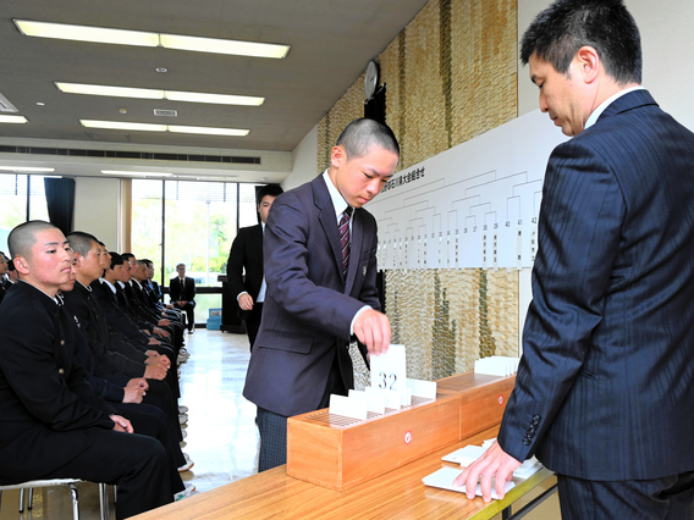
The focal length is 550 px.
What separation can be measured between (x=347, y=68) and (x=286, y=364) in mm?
5215

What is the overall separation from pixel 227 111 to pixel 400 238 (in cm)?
394

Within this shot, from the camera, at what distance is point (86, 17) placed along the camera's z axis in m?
4.84

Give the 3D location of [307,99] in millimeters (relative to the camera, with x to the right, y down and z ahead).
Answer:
(-527, -2126, 7229)

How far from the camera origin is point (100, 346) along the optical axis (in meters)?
3.47

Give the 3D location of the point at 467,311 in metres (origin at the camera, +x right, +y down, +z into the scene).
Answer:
(0.84, 0.36, 3.84)

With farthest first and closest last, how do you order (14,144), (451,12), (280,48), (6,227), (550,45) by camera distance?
(6,227) > (14,144) > (280,48) > (451,12) > (550,45)

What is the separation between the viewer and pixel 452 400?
5.03ft

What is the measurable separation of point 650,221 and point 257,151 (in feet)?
32.7

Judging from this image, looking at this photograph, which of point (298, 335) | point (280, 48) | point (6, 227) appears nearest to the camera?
point (298, 335)

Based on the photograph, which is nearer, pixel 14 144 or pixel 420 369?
pixel 420 369

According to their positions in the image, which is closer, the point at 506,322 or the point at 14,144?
the point at 506,322

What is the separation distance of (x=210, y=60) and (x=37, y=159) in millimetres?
5321

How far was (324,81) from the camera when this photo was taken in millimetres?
6522

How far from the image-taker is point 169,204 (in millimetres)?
11898

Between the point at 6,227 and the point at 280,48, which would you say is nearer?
the point at 280,48

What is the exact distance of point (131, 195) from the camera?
455 inches

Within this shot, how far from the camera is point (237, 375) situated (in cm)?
682

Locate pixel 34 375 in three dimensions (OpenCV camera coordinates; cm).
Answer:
(-120, 44, 207)

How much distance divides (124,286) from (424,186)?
422cm

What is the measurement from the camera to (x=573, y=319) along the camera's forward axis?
0.91m

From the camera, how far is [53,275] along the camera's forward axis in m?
2.46

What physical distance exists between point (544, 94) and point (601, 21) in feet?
0.51
